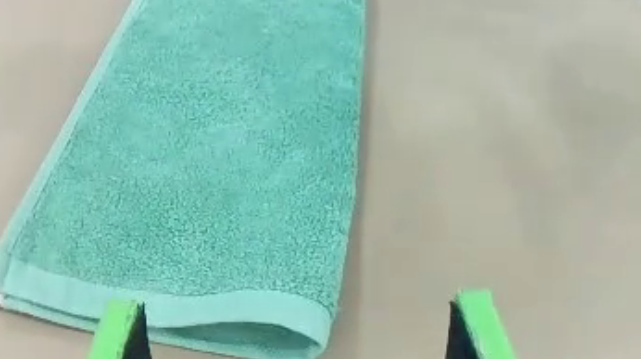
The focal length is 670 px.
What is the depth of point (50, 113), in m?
0.41
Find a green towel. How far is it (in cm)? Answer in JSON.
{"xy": [191, 193], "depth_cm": 37.2}
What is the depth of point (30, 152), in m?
0.38
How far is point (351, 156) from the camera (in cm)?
40.6
